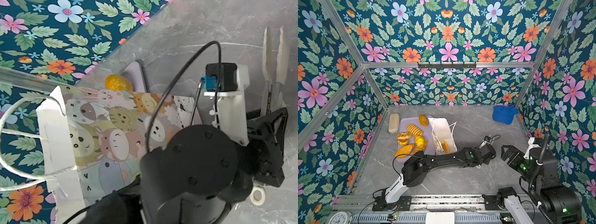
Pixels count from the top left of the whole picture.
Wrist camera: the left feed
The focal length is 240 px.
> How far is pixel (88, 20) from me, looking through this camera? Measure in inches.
About 34.1 inches from the camera.
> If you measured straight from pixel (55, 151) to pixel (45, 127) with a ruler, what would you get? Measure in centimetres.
Just about 4.8 centimetres.
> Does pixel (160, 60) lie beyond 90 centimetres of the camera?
nope
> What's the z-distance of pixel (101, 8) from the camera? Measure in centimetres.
The camera is 82.3 centimetres from pixel (101, 8).
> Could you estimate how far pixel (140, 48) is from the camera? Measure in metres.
Estimated at 0.818 metres.
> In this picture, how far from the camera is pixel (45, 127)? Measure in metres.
I'd say 0.470 metres.
